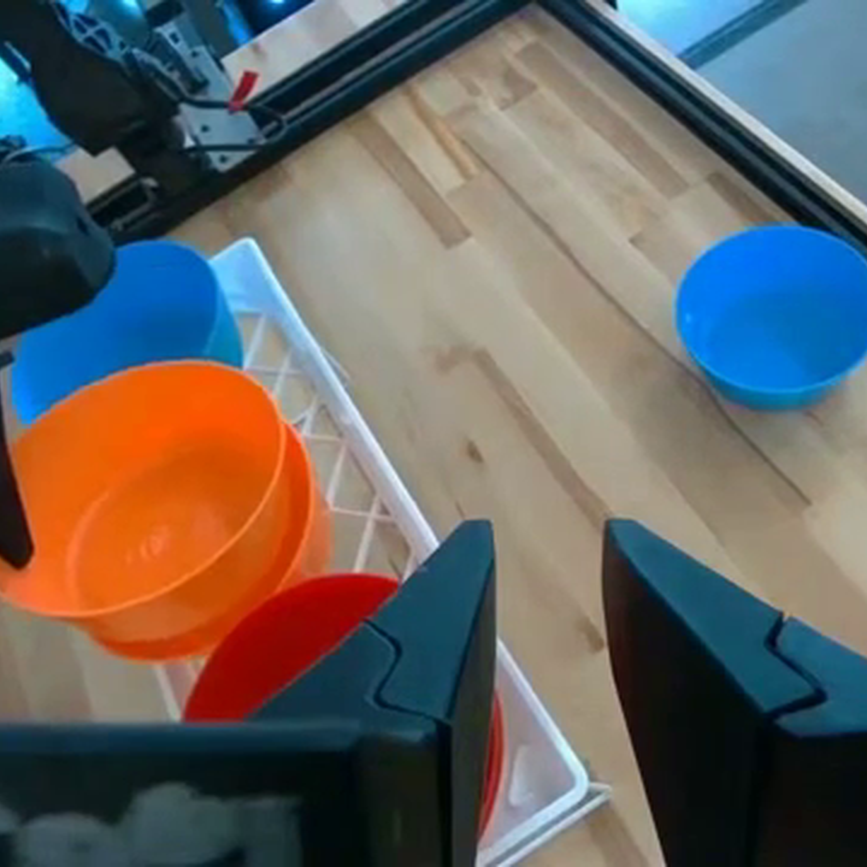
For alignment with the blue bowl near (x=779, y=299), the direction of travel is right.
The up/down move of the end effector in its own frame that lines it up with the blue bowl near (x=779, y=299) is 1.7 inches down.
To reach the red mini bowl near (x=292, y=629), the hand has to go left.
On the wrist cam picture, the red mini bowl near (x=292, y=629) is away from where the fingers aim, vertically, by 4.8 inches down.
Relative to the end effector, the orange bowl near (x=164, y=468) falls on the left.
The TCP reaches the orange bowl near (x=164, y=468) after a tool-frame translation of 6.0 inches left, 3.1 inches down and 8.5 inches forward.
